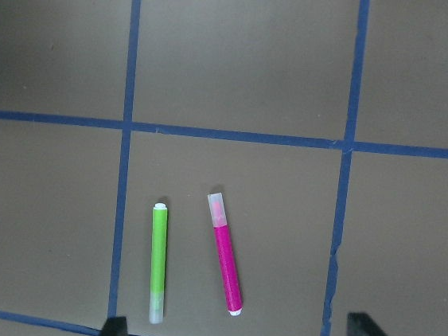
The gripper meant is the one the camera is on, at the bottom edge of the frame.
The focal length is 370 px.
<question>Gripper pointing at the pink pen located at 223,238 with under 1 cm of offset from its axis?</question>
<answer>no</answer>
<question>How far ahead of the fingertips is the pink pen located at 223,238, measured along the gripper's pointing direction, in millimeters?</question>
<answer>238 mm</answer>
